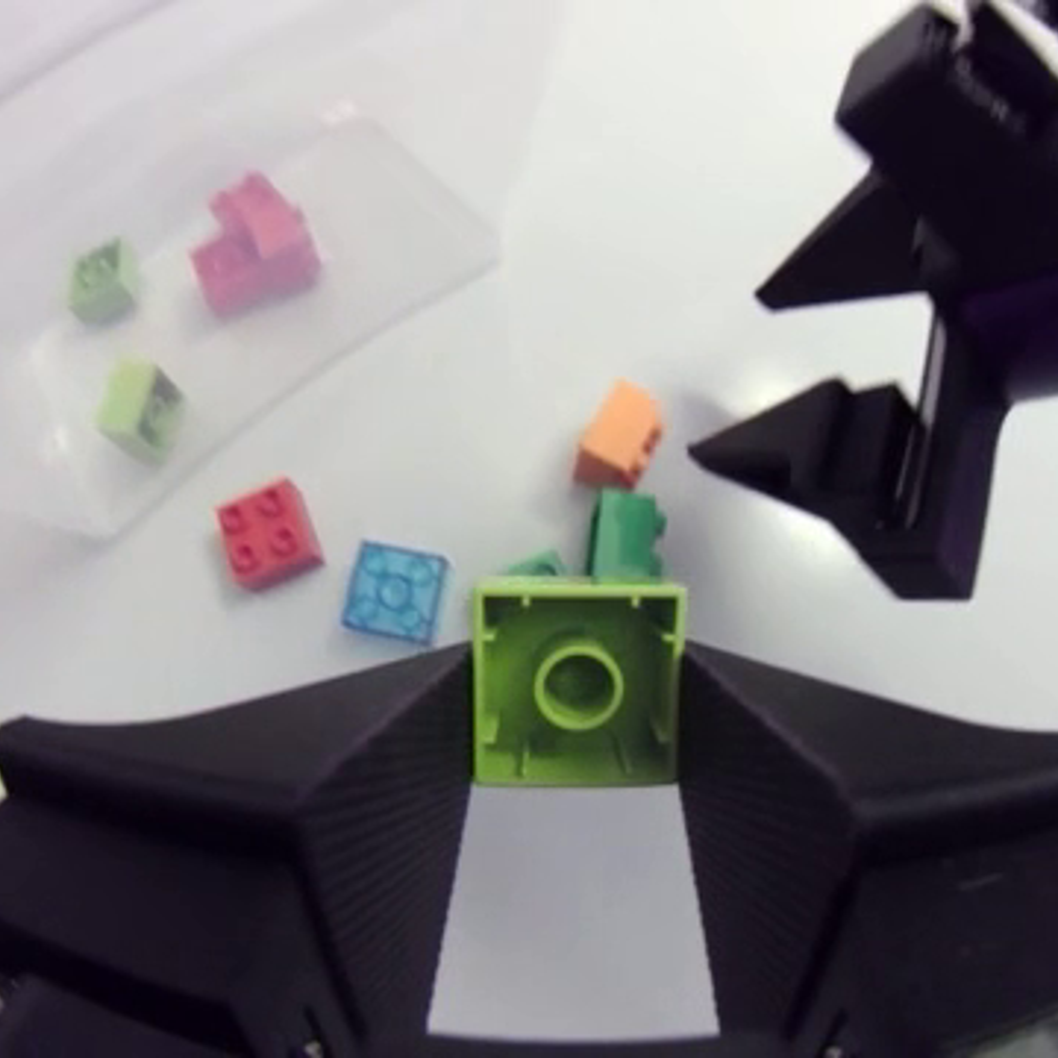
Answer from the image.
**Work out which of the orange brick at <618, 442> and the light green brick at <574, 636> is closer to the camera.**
The light green brick.

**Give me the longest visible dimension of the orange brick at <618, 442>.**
1.5 inches or so.

